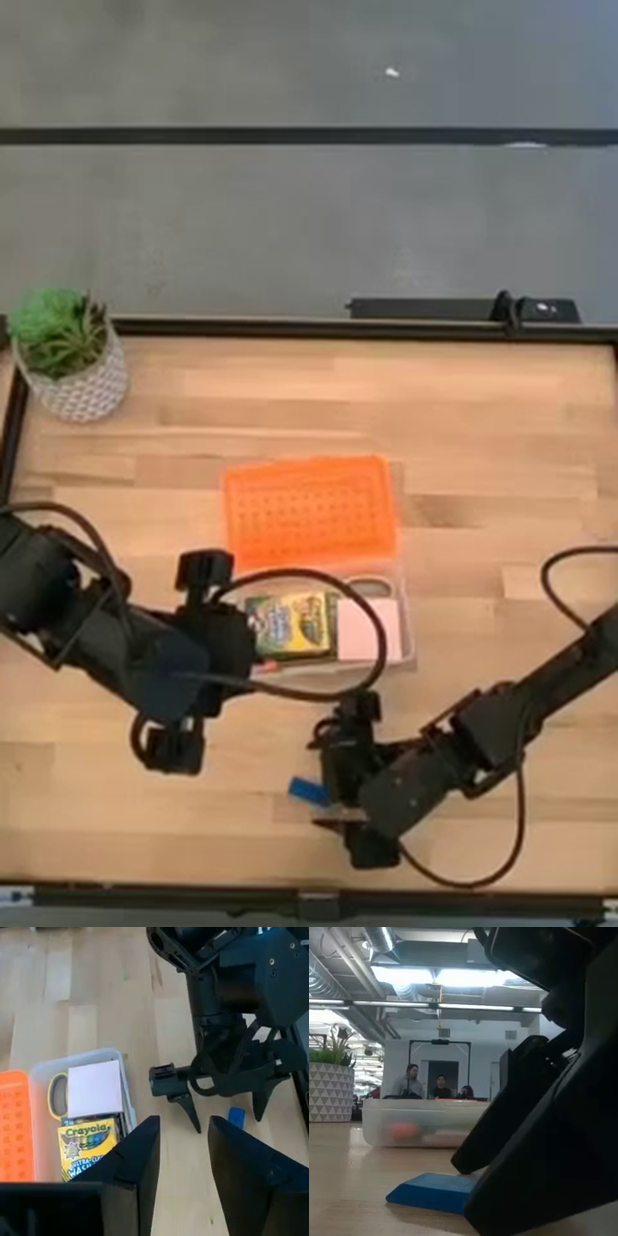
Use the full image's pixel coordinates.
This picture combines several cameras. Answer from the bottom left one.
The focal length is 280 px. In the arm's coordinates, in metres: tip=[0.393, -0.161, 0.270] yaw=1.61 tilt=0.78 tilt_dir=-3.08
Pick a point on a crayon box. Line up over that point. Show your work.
Crayon box: pixel (88, 1150)
Spot straight below the gripper: (173, 1188)
Gap right in the image ≈ -0.104 m
Gap up in the image ≈ 0.040 m
Image right, in the arm's axes = (cos(yaw), sin(yaw)) = (cos(1.61), sin(1.61)) = (-0.039, 0.999)
Image up, in the arm's axes = (-sin(yaw), cos(yaw)) = (-0.999, -0.039)
Move = gap right × image right + gap up × image up = -0.104 × (-0.039, 0.999) + 0.040 × (-0.999, -0.039) = (-0.036, -0.105) m
New position = tip + move = (0.393, -0.161) + (-0.036, -0.105) = (0.357, -0.266) m
Distance to move = √((-0.036)² + (-0.105)²) = 0.111 m
Lined up to begin with (within 0.02 m)? 0.111 ≥ 0.02, so no
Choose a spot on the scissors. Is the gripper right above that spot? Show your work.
Scissors: pixel (57, 1094)
Spot straight below the gripper: (173, 1188)
Gap right in the image ≈ -0.164 m
Gap up in the image ≈ 0.127 m
Image right, in the arm's axes = (cos(yaw), sin(yaw)) = (cos(1.61), sin(1.61)) = (-0.039, 0.999)
Image up, in the arm's axes = (-sin(yaw), cos(yaw)) = (-0.999, -0.039)
Move = gap right × image right + gap up × image up = -0.164 × (-0.039, 0.999) + 0.127 × (-0.999, -0.039) = (-0.120, -0.169) m
New position = tip + move = (0.393, -0.161) + (-0.120, -0.169) = (0.273, -0.330) m
Distance to move = √((-0.120)² + (-0.169)²) = 0.207 m
Lined up (within 0.02 m)? 0.207 ≥ 0.02, so no
